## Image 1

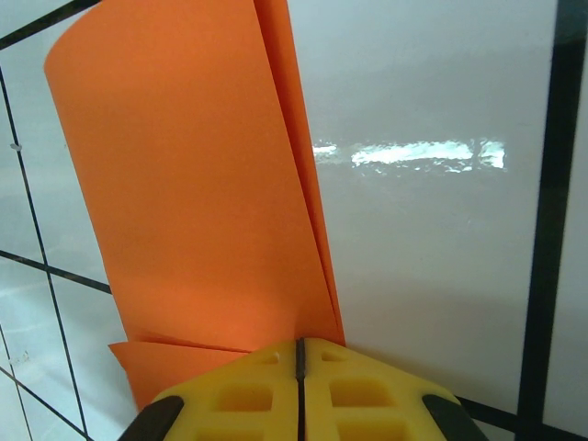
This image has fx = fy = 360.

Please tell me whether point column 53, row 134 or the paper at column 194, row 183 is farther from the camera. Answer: point column 53, row 134
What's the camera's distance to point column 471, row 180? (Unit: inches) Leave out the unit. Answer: 2.5
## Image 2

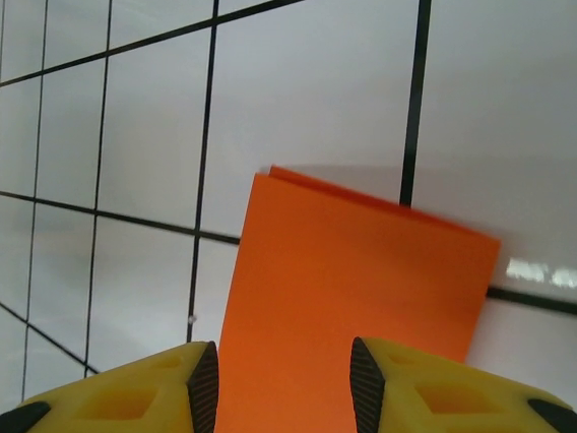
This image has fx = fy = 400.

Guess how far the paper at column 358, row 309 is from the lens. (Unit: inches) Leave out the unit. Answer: 5.4
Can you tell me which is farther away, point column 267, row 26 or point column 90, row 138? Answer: point column 90, row 138
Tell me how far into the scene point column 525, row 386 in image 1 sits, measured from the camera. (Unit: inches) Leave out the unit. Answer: 2.6
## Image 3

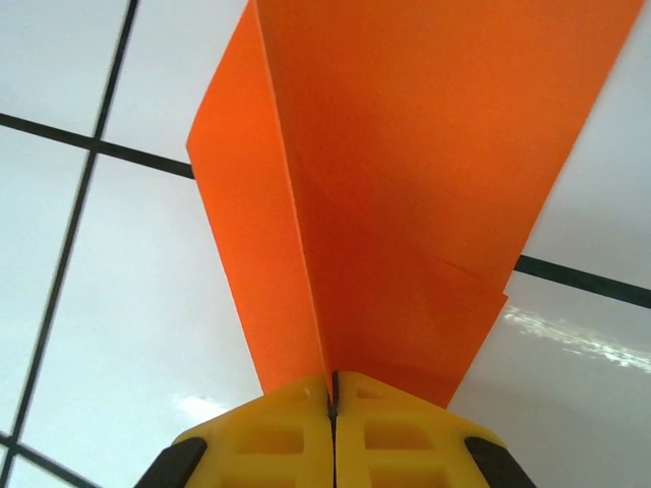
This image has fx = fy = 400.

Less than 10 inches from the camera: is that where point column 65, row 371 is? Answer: Yes
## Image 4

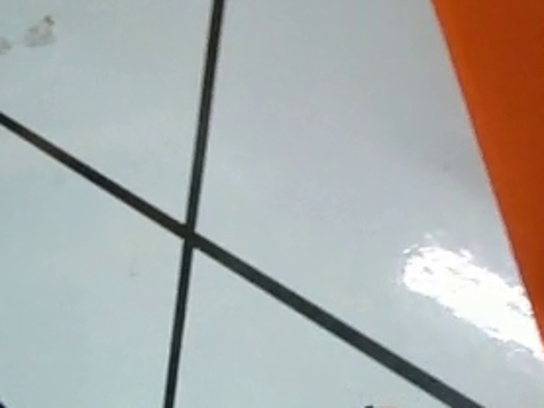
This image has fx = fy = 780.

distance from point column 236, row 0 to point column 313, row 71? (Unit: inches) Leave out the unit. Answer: 0.9
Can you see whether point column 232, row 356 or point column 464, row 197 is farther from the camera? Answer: point column 232, row 356
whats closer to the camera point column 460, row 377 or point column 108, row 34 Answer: point column 460, row 377
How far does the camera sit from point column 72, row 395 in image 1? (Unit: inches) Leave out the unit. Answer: 7.9
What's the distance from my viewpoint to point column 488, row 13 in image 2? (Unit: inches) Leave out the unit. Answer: 4.5
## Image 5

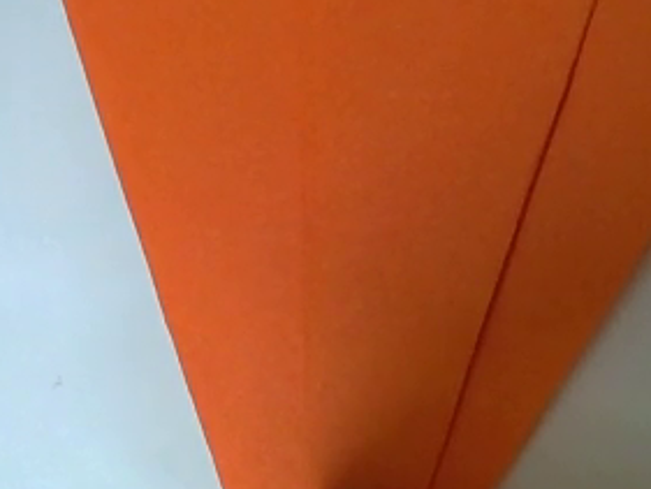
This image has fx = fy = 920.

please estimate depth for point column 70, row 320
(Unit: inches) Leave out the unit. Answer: 4.4
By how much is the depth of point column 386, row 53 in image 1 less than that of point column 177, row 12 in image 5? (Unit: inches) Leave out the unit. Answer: 0.9
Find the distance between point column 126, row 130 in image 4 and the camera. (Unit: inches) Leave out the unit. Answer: 7.5
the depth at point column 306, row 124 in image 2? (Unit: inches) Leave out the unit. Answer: 6.0
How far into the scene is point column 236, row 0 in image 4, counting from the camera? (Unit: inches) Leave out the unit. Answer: 6.1
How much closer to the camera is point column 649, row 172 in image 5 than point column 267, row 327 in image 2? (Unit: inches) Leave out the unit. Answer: 3.7
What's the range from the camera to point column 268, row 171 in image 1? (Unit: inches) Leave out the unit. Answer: 3.4
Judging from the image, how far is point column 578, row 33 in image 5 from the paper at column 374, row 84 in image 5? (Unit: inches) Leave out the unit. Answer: 0.7
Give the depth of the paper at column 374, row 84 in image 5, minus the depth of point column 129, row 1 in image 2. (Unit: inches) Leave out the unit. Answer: -6.0
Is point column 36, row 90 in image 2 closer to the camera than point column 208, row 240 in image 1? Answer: No
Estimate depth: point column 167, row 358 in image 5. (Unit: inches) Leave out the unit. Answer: 4.1
